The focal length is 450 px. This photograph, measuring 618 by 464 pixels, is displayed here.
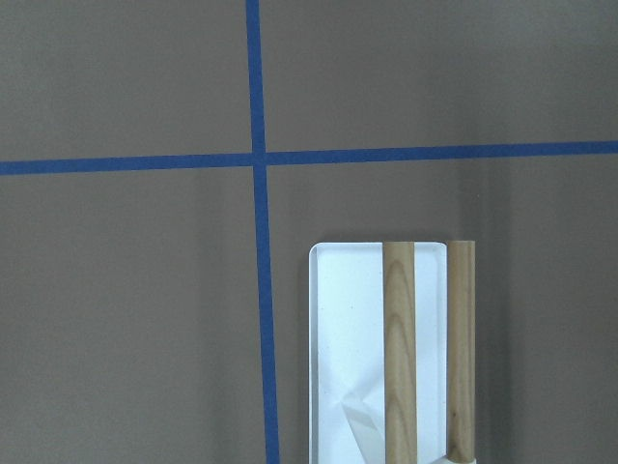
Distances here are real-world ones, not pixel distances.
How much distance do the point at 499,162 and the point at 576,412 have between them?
0.667 ft

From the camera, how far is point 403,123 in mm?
346

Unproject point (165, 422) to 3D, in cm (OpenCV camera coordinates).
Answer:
(-10.7, 14.0, 33.4)

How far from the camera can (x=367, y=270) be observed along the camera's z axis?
1.124 feet

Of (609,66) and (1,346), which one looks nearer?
(1,346)

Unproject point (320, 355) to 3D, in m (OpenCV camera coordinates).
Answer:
(0.008, 0.091, 0.339)

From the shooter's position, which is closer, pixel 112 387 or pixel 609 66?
pixel 112 387

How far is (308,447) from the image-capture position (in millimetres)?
338

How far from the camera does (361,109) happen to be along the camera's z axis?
345mm

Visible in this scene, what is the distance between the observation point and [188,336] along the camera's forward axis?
0.336 meters

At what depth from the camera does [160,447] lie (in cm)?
33.4

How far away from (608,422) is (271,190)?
0.319 meters

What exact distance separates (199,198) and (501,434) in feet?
0.963

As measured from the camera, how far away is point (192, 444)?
0.335m

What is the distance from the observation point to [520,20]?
1.155 ft

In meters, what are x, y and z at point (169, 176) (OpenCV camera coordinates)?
(-0.105, -0.044, 0.338)

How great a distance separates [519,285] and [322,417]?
0.599 ft

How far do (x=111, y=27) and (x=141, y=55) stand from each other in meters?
0.031

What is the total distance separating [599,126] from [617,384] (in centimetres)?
20.4

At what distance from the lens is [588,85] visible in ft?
1.161
